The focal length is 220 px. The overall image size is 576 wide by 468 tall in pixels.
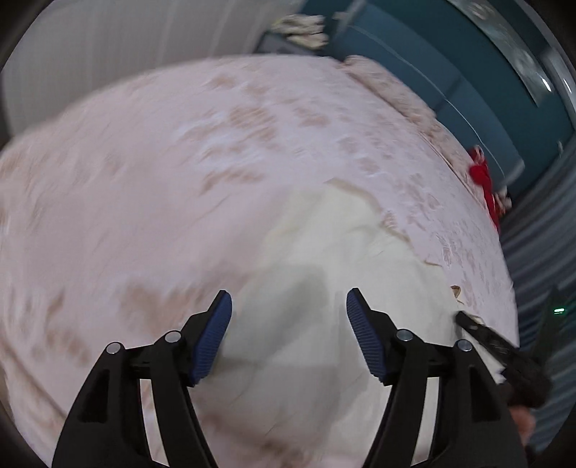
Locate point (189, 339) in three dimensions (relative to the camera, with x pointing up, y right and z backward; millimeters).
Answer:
(-40, -37, -72)

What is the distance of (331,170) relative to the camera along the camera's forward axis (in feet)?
1.187

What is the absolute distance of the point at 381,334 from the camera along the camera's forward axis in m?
0.076

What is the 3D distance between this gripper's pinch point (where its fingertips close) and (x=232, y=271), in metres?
0.085

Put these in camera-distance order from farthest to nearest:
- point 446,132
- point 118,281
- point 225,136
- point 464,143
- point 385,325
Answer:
point 464,143, point 446,132, point 225,136, point 118,281, point 385,325

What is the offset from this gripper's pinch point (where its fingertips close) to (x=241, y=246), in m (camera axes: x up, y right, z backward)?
(0.023, -0.045, -0.086)

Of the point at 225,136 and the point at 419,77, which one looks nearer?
the point at 225,136

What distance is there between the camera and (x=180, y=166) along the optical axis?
228 millimetres

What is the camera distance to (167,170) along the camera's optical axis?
21.7cm

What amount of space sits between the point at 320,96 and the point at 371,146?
0.217m

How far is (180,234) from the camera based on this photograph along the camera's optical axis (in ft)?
0.629

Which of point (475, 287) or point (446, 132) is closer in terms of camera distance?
point (475, 287)

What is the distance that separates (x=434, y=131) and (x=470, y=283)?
1.065m

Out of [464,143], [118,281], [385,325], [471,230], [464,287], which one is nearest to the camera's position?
[385,325]

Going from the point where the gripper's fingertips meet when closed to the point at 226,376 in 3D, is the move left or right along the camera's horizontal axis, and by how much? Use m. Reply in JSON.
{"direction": "left", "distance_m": 0.047}

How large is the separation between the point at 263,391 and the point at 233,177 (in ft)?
0.749

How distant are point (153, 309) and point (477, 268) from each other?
2.643ft

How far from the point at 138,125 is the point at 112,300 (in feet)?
0.754

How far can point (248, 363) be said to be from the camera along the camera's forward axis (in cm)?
15.0

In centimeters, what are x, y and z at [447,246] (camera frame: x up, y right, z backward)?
(-3.1, 40.2, -45.4)

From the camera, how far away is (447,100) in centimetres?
111.4

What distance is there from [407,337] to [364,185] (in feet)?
1.174

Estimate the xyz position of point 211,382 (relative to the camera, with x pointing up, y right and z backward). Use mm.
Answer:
(-112, -58, -134)

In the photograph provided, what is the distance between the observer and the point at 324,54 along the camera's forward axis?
4.050 feet

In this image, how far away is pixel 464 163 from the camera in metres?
1.073

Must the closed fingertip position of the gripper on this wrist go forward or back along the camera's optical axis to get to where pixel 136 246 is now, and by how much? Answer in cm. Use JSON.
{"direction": "forward", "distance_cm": 3.3}

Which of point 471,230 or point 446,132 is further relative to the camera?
point 446,132
